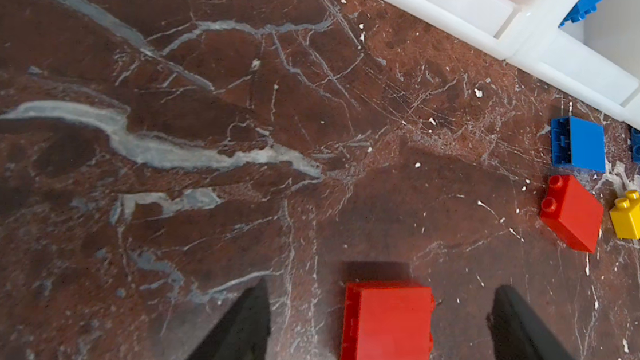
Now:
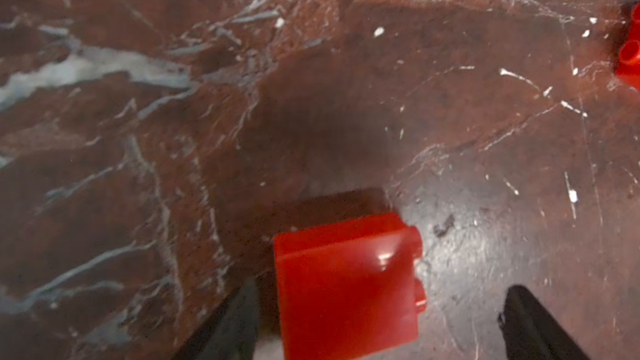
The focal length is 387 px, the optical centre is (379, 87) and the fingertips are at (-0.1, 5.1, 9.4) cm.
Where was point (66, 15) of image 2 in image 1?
[270, 124]
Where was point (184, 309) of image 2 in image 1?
[288, 323]
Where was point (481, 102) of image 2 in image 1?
[466, 219]
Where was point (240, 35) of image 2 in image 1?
[349, 153]
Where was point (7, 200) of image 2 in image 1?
[214, 226]
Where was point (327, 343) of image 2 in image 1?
[376, 358]
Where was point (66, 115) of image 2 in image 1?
[256, 180]
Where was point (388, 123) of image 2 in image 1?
[416, 221]
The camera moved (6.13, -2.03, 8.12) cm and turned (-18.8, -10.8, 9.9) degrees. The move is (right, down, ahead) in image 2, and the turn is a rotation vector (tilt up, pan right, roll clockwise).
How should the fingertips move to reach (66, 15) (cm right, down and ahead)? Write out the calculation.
Match in image 1: (270, 124)
Lens distortion: small
With the camera's turn undone = (270, 124) rotated by (18.8, 10.8, -9.9) degrees = (342, 8)
Disparity in x = 342 - 66 = 276 px
Pixels from centre = 342 - 379 = -37 px
Depth = (focal length * move right - pixels from centre * move ahead) / disparity = (387 * 6.13 - (-37) * 8.12) / 276 = (2372.31 - (-300.44)) / 276 = 2672.75 / 276 = 9.7 cm
Right of the camera = (x - centre x) * depth / focal length = (66 - 379) * 9.7 / 387 = -7.8 cm
Down from the camera = (y - centre y) * depth / focal length = (15 - 87) * 9.7 / 387 = -1.8 cm
From the fingertips = (right, down, depth) - fingertips = (-7.8, -1.8, 9.7) - (-0.1, 5.1, 9.4) = (-7.7, -6.9, 0.3) cm
Would the fingertips close on that exact spot? no
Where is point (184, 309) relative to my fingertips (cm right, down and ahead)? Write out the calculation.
Match in image 1: (288, 323)
Lens distortion: small
With the camera's turn undone = (288, 323) rotated by (18.8, 10.8, -9.9) degrees = (395, 175)
Disparity in x = 395 - 184 = 211 px
Pixels from centre = 395 - 379 = 16 px
Depth = (focal length * move right - pixels from centre * move ahead) / disparity = (387 * 6.13 - 16 * 8.12) / 211 = (2372.31 - 129.92) / 211 = 2242.39 / 211 = 10.6 cm
Right of the camera: about -5.4 cm
Down from the camera: about 5.7 cm
From the fingertips = (right, down, depth) - fingertips = (-5.4, 5.7, 10.6) - (-0.1, 5.1, 9.4) = (-5.3, 0.6, 1.2) cm
Would the fingertips close on that exact spot? no
